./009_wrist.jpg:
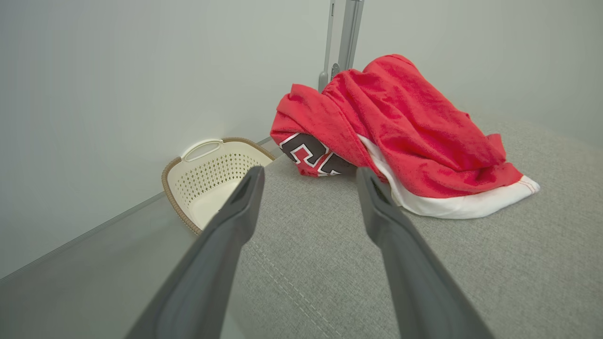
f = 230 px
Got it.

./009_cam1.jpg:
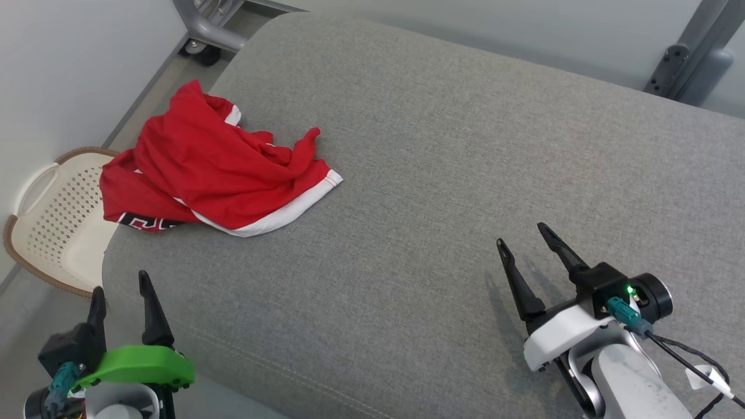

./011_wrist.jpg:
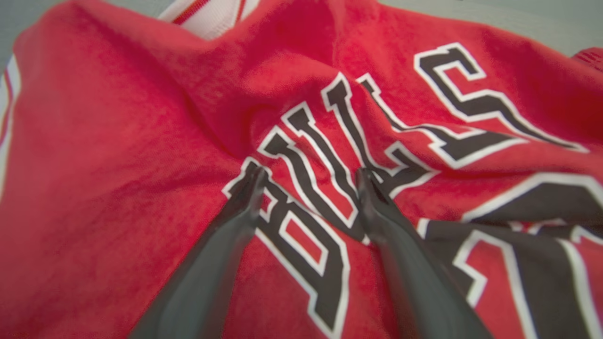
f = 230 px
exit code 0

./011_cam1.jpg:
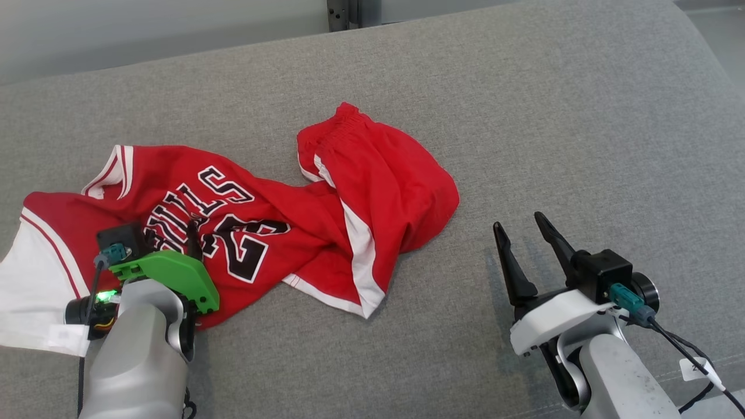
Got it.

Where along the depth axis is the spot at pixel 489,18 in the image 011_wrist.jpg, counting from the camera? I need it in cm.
15.7
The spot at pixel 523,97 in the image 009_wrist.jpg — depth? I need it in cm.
59.6
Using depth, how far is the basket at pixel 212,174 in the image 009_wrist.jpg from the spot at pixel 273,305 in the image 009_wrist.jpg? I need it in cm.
54.2
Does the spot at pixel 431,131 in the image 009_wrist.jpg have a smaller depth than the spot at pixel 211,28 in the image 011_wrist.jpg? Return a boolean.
False
